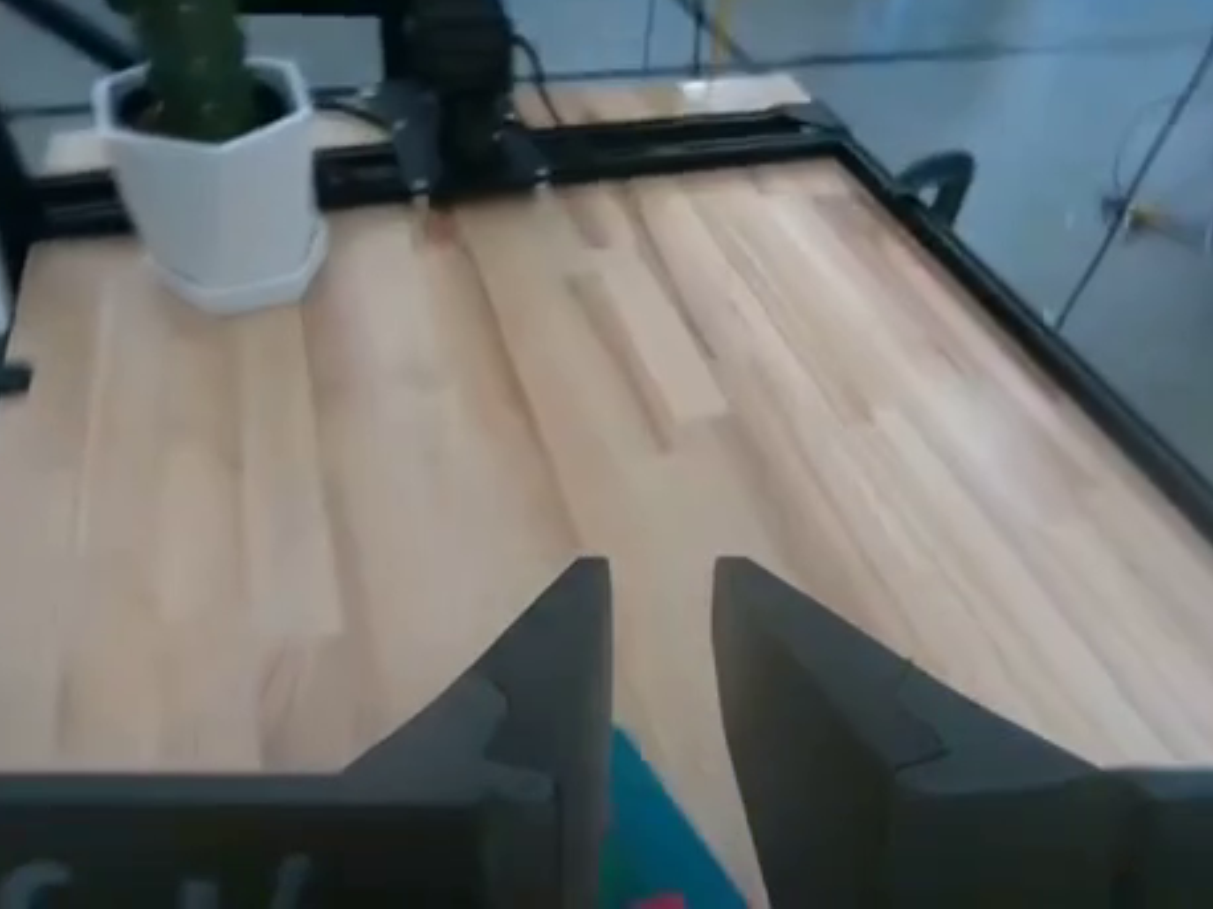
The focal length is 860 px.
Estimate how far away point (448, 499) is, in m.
0.524
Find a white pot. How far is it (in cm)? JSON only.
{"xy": [218, 197], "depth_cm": 55.5}
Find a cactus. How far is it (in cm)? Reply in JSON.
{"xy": [202, 25], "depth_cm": 51.4}
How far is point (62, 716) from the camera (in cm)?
41.4
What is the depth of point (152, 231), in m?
0.585
